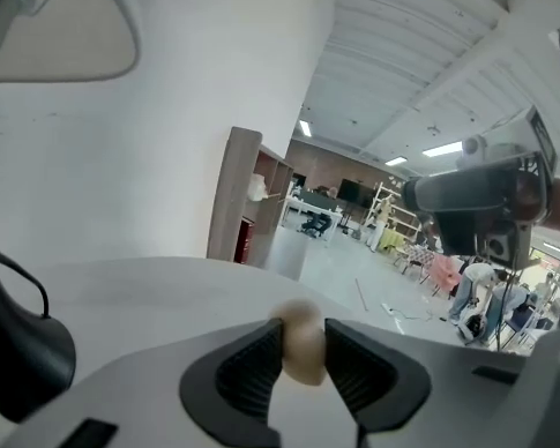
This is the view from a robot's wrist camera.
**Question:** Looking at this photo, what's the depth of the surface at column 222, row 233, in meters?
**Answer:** around 0.753 meters

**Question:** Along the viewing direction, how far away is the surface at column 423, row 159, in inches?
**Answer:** around 133.0 inches

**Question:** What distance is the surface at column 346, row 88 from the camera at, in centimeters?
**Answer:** around 231.7 centimeters

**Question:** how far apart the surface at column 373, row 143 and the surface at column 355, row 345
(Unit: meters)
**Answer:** around 4.988 meters

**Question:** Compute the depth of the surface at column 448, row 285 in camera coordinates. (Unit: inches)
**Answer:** around 92.4 inches

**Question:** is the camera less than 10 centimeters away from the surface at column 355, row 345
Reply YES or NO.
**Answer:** YES

